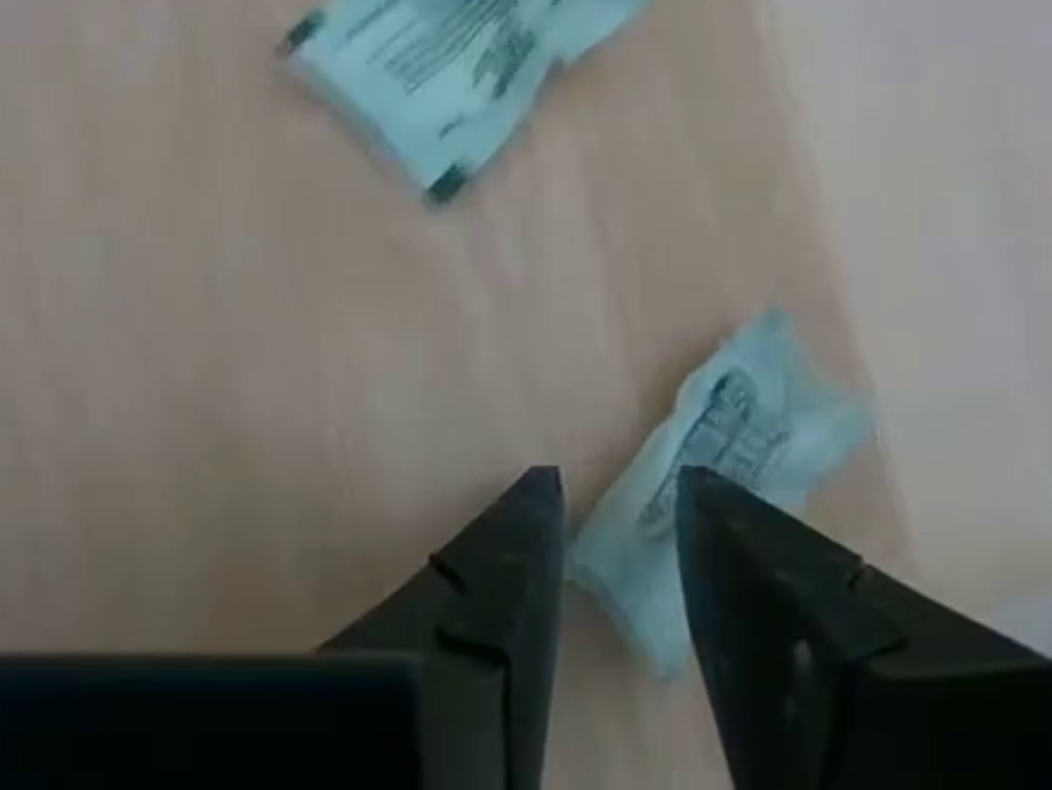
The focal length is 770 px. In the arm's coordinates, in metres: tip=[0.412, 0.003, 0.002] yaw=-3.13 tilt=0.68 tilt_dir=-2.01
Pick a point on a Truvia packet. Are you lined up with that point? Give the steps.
Truvia packet: at (428, 51)
Going straight down, the gripper lands at: (614, 496)
Offset right in the image ≈ -0.030 m
Offset up in the image ≈ 0.064 m
Image right, in the arm's axes = (cos(yaw), sin(yaw)) = (cos(-3.13), sin(-3.13)) = (-1.000, -0.012)
Image up, in the arm's axes = (-sin(yaw), cos(yaw)) = (0.012, -1.000)
Move = offset right · image right + offset up · image up = -0.030 · (-1.000, -0.012) + 0.064 · (0.012, -1.000) = (0.031, -0.064) m
Goal = tip + move = (0.412, 0.003) + (0.031, -0.064) = (0.443, -0.061) m
Length of the move = √(0.031² + (-0.064)²) = 0.071 m
Lined up (within 0.02 m)? 0.071 ≥ 0.02, so no
